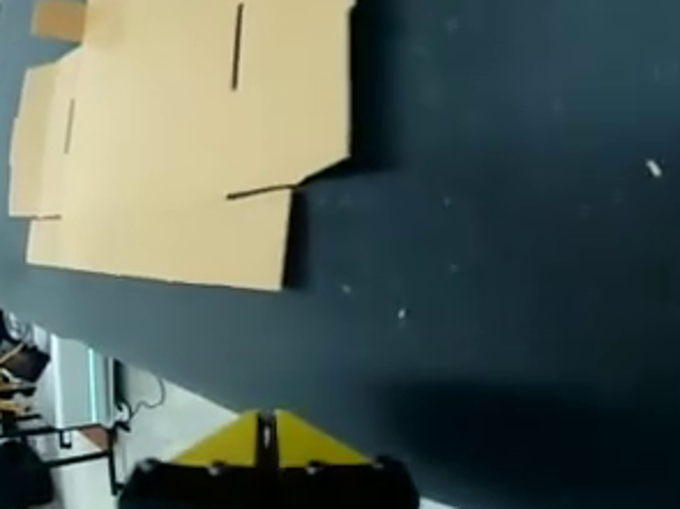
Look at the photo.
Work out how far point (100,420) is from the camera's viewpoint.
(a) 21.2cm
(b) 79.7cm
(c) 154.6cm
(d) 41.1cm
(c) 154.6cm

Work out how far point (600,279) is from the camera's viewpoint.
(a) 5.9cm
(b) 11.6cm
(b) 11.6cm

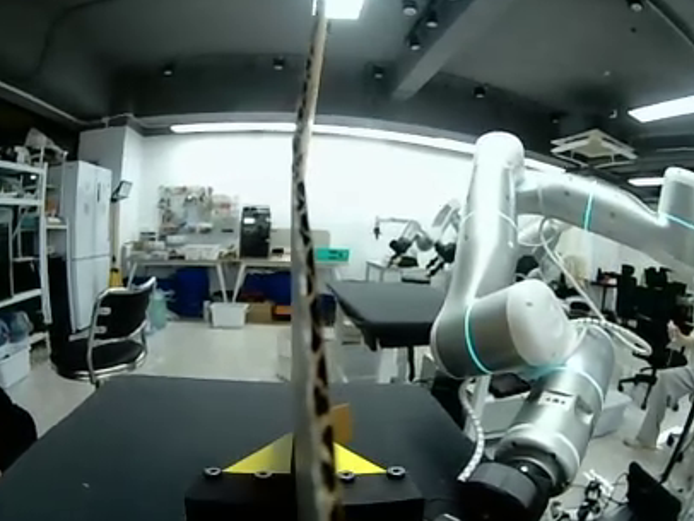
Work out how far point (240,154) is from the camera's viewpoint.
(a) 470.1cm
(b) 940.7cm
(a) 470.1cm

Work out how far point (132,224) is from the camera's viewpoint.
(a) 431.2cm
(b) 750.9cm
(a) 431.2cm

